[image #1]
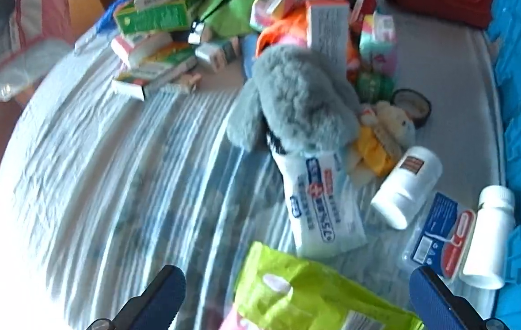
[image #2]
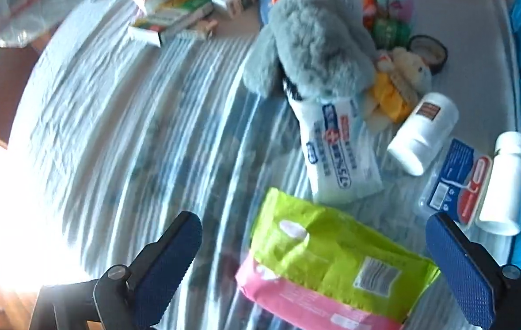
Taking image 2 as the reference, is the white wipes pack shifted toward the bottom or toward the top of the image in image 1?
Toward the bottom

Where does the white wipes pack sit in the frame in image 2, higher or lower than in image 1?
Higher

